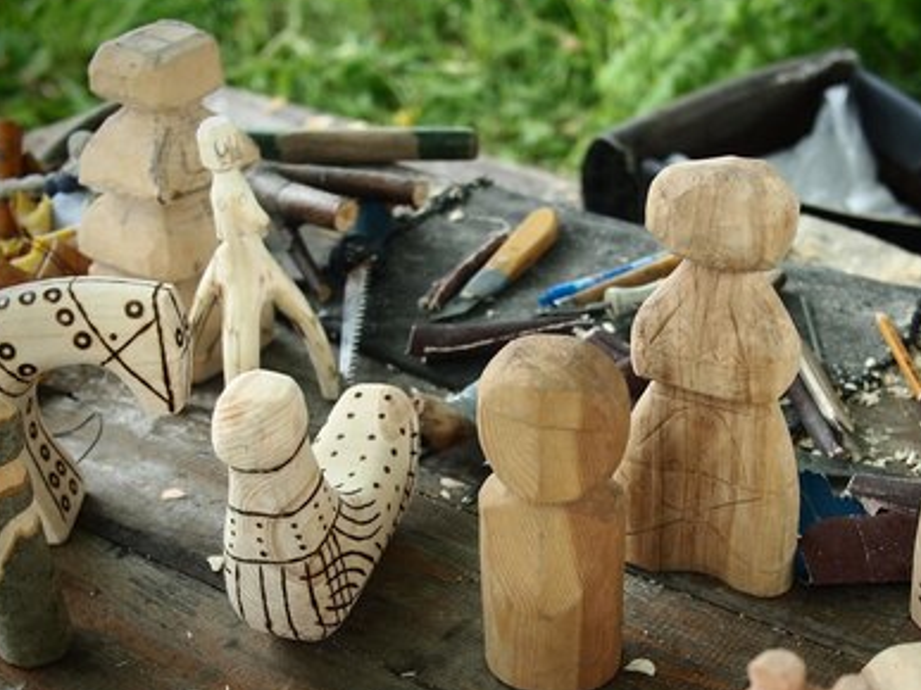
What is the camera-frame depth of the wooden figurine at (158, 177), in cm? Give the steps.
Edge pixels: (198, 27), (196, 378)
Physical size across the view: about 17.1 cm
Apparent size = sqrt((198 - 196)^2 + (378 - 27)^2) = 351 px
Focal length: about 1160 px
Distance from the camera = focal length * physical size / apparent size = 1160 * 17.1 / 351 = 56.5 cm
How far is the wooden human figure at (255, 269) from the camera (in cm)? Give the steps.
Edge pixels: (217, 116), (326, 399)
Physical size across the view: about 14.4 cm
Apparent size = sqrt((326 - 217)^2 + (399 - 116)^2) = 303 px
Distance from the camera = focal length * physical size / apparent size = 1160 * 14.4 / 303 = 55.1 cm
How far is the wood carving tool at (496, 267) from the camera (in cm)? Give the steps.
Edge pixels: (446, 319), (556, 210)
Physical size across the view: about 8.8 cm
Apparent size = sqrt((556 - 446)^2 + (319 - 210)^2) = 155 px
Distance from the camera = focal length * physical size / apparent size = 1160 * 8.8 / 155 = 65.9 cm
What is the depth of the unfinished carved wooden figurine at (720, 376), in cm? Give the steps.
Edge pixels: (726, 156), (720, 583)
Physical size across the view: about 16.7 cm
Apparent size = sqrt((726 - 720)^2 + (583 - 156)^2) = 427 px
Distance from the camera = focal length * physical size / apparent size = 1160 * 16.7 / 427 = 45.4 cm
